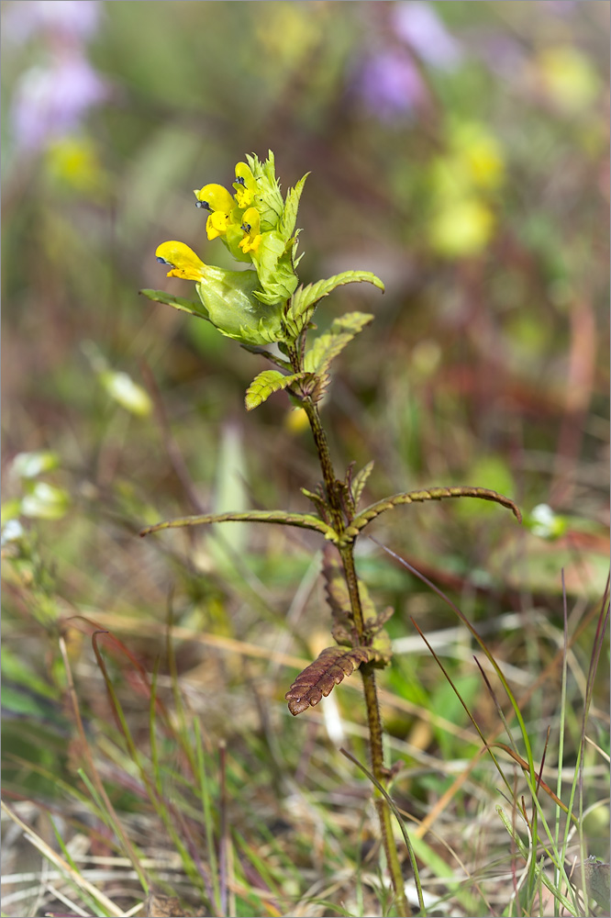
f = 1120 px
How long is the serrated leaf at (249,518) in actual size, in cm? 2.7 cm
